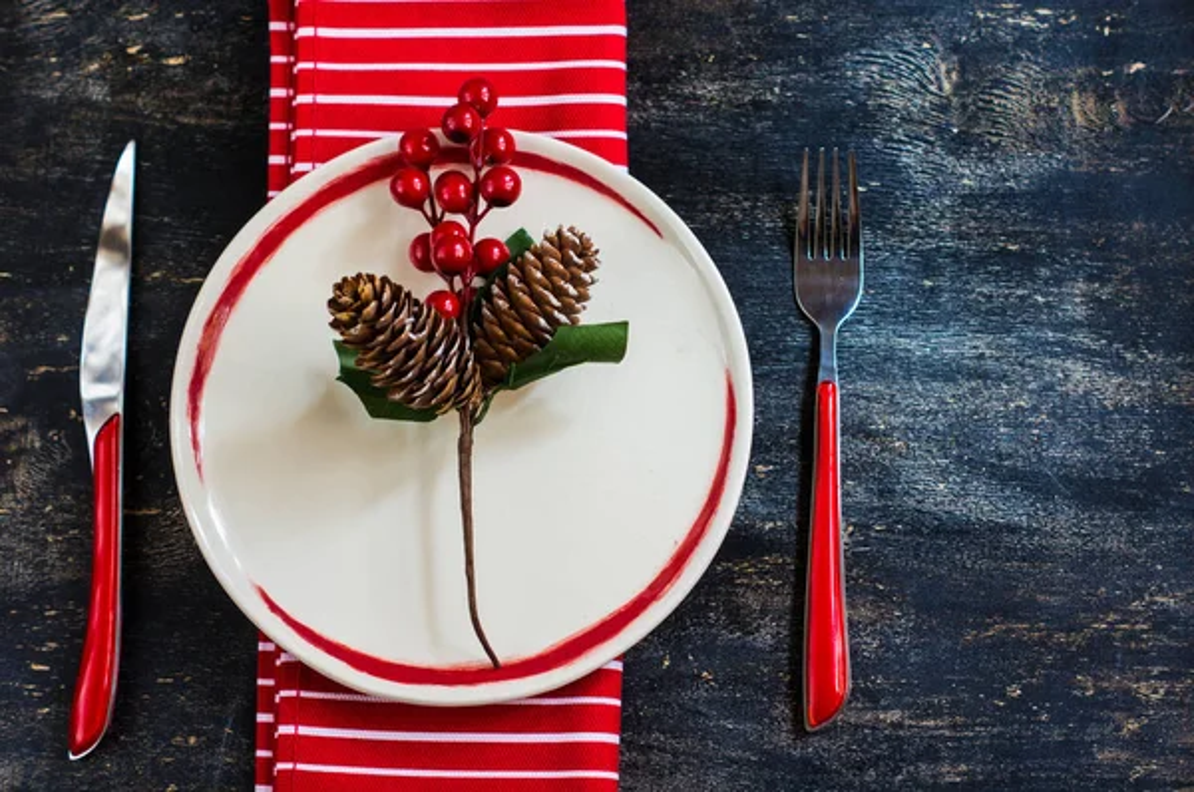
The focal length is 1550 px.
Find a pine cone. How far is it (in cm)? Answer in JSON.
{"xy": [534, 301], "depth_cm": 50.4}
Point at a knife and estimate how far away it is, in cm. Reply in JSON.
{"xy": [104, 458], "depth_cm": 56.4}
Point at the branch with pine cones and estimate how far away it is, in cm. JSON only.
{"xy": [476, 303], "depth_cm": 51.8}
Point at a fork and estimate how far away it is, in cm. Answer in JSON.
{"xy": [824, 536], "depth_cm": 56.4}
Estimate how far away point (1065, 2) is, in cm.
60.1
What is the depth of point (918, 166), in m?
0.594
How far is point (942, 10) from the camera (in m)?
0.600
